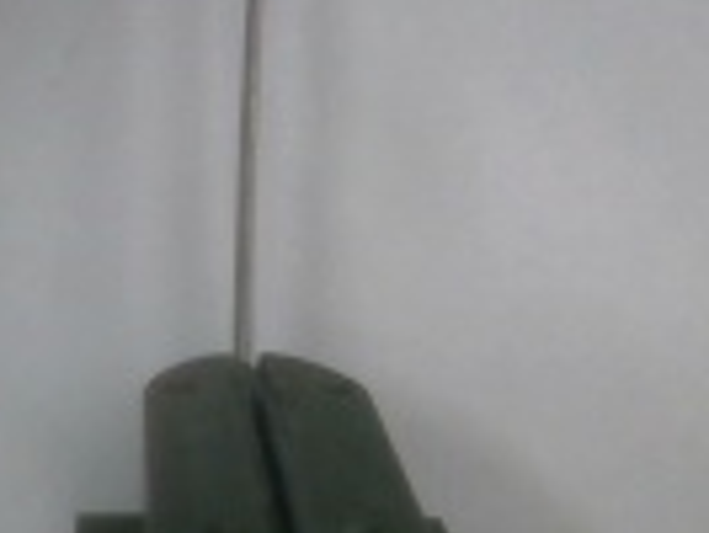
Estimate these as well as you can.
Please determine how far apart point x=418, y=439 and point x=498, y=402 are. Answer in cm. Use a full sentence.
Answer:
A straight line from point x=418, y=439 to point x=498, y=402 would be 0.9 cm long.
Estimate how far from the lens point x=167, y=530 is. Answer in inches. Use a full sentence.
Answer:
The range from the camera to point x=167, y=530 is 3.0 in.
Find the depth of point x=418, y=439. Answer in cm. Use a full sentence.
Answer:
The distance from the camera to point x=418, y=439 is 12.0 cm.
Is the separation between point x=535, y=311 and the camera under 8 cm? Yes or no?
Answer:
no
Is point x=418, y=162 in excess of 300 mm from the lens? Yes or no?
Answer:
no
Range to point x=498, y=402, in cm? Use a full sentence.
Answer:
The range from the camera to point x=498, y=402 is 12.2 cm.
